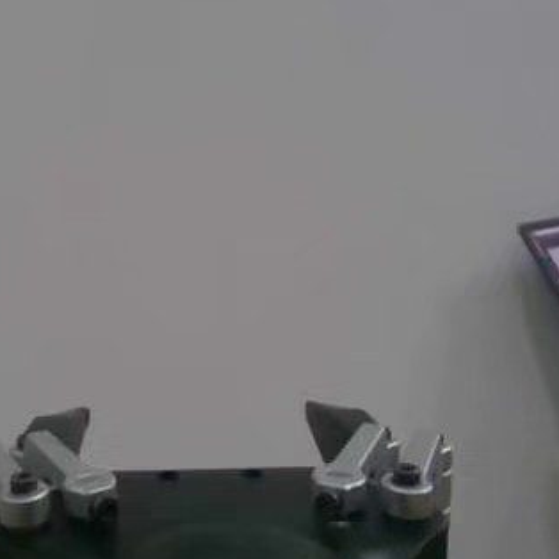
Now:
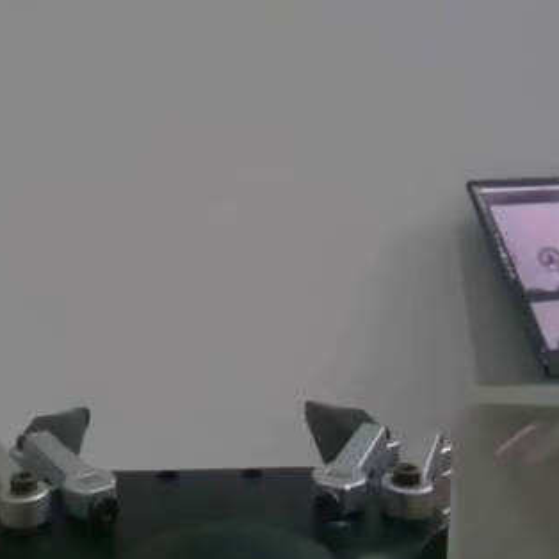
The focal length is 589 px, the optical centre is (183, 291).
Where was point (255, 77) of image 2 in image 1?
[279, 147]
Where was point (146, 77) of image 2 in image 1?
[168, 163]
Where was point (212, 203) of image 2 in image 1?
[252, 284]
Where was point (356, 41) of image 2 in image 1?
[379, 94]
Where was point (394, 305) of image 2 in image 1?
[458, 367]
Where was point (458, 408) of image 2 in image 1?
[545, 471]
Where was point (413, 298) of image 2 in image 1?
[478, 356]
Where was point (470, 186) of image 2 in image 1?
[523, 229]
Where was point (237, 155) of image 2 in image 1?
[271, 231]
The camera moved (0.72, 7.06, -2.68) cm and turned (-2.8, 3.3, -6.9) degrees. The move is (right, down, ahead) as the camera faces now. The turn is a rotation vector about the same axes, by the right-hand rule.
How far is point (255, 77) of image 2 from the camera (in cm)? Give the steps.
Match in image 1: (279, 147)
Lens distortion: small
Without the rotation = (279, 147) rotated by (2.8, -3.3, 6.9) degrees = (264, 128)
Shift in y = 128 - 77 = 51 px
Pixels from centre = 128 - 291 = -163 px
Depth = (focal length · move down - pixels from centre · move ahead) / shift = (589 · 7.06 - (-163) · (-2.68)) / 51 = (4158.34 - 436.84) / 51 = 3721.5 / 51 = 73.0 cm
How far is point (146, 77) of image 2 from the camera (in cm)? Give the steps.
Match in image 1: (168, 163)
Lens distortion: small
Without the rotation = (168, 163) rotated by (2.8, -3.3, 6.9) degrees = (151, 129)
Shift in y = 129 - 77 = 52 px
Pixels from centre = 129 - 291 = -162 px
Depth = (focal length · move down - pixels from centre · move ahead) / shift = (589 · 7.06 - (-162) · (-2.68)) / 52 = (4158.34 - 434.16) / 52 = 3724.18 / 52 = 71.6 cm
